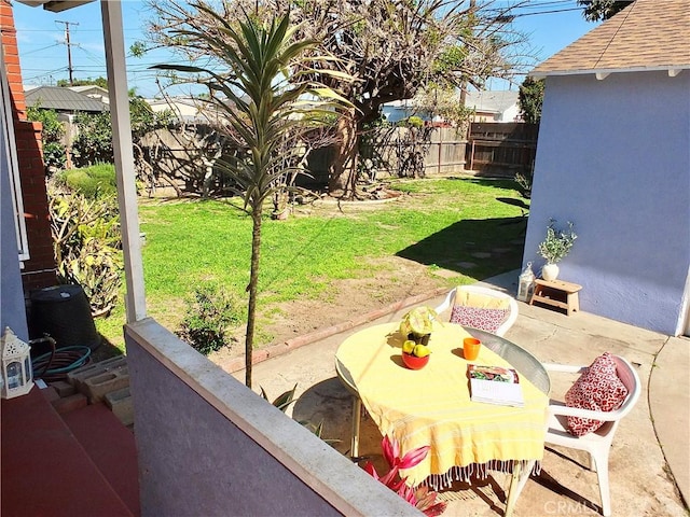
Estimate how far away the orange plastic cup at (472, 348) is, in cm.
317.6
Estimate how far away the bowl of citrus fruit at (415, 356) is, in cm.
301.4
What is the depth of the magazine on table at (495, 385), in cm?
279.5
